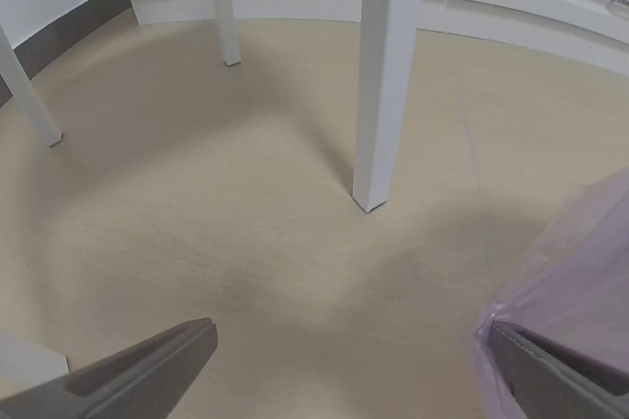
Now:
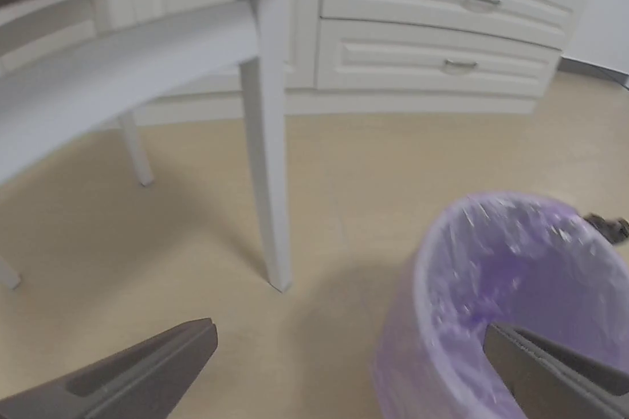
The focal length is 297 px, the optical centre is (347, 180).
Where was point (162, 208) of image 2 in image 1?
[241, 89]
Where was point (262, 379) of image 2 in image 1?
[298, 334]
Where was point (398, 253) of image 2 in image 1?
[545, 204]
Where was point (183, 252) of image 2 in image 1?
[248, 136]
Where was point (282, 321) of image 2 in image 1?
[357, 253]
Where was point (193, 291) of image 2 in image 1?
[244, 182]
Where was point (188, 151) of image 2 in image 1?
[289, 43]
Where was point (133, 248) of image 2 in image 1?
[191, 123]
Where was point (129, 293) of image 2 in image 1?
[165, 170]
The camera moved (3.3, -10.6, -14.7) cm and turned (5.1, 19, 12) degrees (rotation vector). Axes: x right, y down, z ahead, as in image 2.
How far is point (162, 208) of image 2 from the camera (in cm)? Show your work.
Match in image 1: (241, 89)
Lens distortion: too large to triangulate
Estimated depth ≈ 50.7 cm
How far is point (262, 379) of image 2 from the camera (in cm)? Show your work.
Match in image 1: (298, 334)
Lens distortion: too large to triangulate
Estimated depth ≈ 32.8 cm
